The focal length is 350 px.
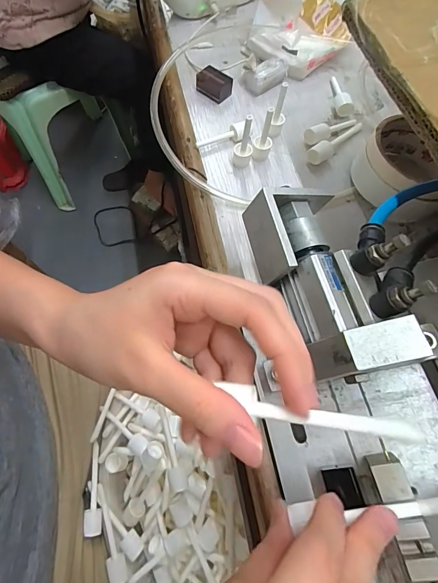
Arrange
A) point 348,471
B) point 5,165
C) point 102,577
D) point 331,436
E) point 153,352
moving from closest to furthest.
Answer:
point 153,352
point 348,471
point 331,436
point 102,577
point 5,165

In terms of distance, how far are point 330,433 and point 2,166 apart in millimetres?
1262

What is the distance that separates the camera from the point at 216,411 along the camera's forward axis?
0.493 ft

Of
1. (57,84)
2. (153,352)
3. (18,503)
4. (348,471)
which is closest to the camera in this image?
(153,352)

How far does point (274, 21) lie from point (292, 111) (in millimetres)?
128

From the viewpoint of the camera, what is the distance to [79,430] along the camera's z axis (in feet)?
1.327

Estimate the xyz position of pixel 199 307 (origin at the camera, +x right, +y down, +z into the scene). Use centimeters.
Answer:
(-1.1, 0.5, 16.3)

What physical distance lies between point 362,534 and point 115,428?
0.304 metres

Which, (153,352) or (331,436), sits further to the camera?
(331,436)

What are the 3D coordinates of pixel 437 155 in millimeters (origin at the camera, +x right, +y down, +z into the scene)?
(123, -81, 205)

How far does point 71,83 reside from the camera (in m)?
0.708

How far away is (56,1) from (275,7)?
528 millimetres

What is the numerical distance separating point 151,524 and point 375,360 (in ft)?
1.102

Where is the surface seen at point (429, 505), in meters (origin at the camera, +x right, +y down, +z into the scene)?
(0.101, 0.100, 0.213)

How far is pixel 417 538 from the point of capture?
21.1cm

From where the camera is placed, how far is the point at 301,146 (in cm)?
37.0

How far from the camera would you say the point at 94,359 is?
0.167m

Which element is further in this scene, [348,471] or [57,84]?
[57,84]

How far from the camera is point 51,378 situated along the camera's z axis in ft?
1.297

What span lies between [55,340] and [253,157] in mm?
272

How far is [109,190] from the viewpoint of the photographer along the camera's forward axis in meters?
1.143

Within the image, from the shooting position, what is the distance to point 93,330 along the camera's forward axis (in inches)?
6.54

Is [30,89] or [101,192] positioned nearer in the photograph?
[30,89]
